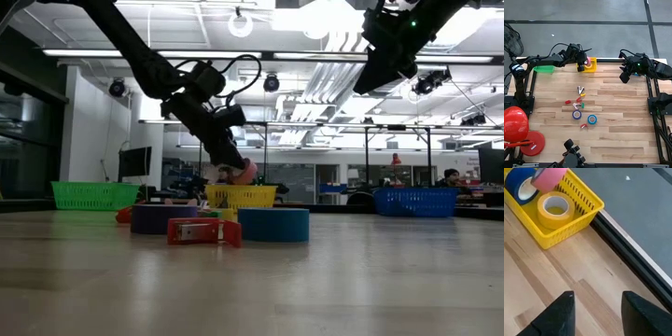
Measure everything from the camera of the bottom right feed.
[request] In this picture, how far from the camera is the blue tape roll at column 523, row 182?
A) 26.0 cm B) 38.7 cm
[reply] B) 38.7 cm
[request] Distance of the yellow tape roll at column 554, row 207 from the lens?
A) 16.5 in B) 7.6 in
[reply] A) 16.5 in
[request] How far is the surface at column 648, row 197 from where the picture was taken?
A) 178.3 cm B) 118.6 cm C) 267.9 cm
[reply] A) 178.3 cm
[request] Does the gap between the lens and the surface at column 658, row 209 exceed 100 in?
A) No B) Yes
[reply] A) No
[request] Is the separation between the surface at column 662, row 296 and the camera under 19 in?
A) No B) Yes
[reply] B) Yes
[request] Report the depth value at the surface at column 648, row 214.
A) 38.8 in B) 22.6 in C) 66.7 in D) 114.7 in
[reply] C) 66.7 in
